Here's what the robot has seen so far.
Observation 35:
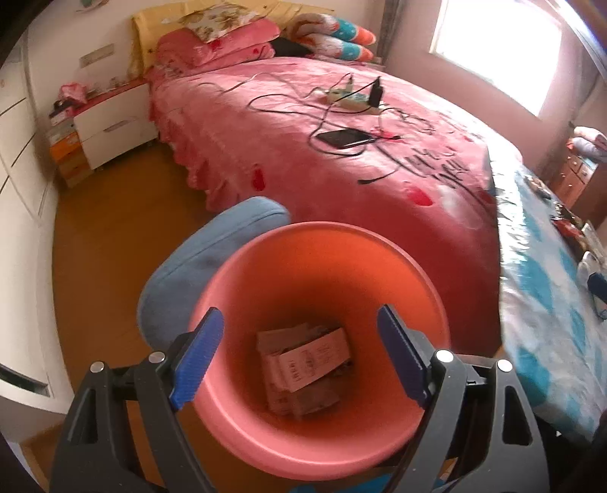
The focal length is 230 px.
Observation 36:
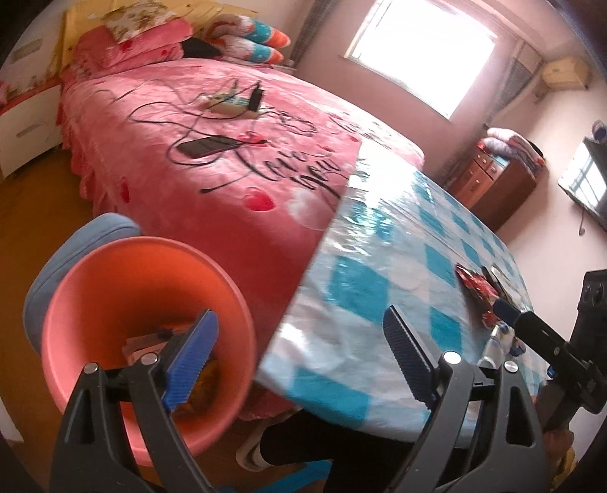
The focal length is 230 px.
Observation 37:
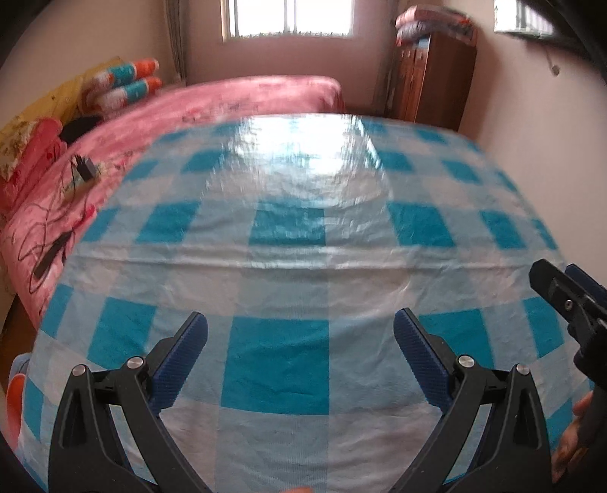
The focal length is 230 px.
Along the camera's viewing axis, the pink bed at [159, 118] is 30.2 in out.
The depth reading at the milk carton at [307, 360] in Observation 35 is 10.8 in.
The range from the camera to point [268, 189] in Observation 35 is 16.8 in.
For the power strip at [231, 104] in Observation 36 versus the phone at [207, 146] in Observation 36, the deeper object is the power strip.
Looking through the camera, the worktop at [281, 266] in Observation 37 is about 6.1 in away.
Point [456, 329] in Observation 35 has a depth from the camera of 9.5 in.
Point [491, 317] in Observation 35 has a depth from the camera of 8.7 in.
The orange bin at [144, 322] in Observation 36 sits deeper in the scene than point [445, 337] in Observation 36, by 3.4 in.
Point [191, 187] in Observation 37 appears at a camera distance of 8.7 in.
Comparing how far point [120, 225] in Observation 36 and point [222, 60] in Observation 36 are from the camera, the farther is point [222, 60] in Observation 36.
